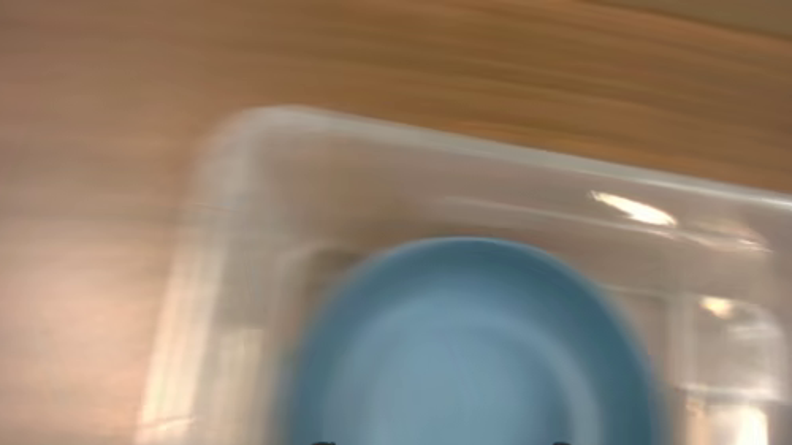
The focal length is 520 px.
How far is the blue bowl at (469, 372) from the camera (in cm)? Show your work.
Actual size ≈ 20.8 cm
Edges: (290, 403), (658, 403)
Apparent size = 658 - 290 = 368 px
Distance from the camera = focal length × actual size / apparent size = 520 × 20.8 / 368 = 29.4 cm
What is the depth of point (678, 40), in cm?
43.8
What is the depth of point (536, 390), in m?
0.316
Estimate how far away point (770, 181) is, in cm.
41.6
